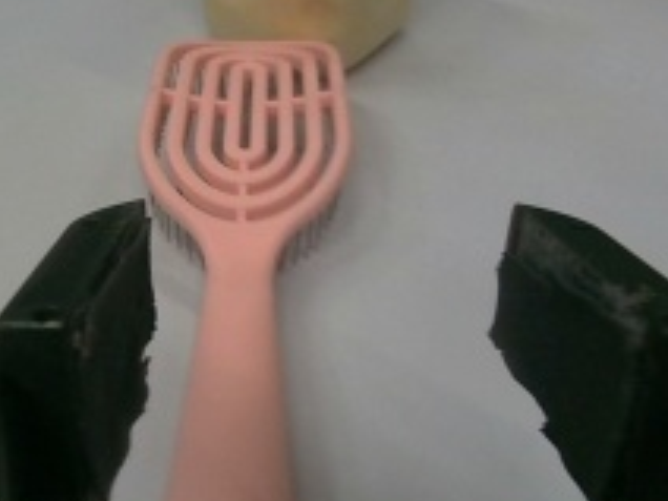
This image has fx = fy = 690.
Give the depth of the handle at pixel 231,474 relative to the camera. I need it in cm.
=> 14.7 centimetres.
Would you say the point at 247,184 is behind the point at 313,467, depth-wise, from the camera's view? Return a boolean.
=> True
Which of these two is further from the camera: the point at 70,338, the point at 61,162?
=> The point at 61,162.
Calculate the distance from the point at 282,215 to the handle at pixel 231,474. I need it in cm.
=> 9.0 centimetres.
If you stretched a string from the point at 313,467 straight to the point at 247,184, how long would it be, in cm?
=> 9.0 centimetres.
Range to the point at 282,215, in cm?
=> 21.5 centimetres.
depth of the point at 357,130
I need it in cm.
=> 29.1 centimetres.
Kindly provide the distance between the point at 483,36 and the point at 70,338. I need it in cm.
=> 32.2 centimetres.
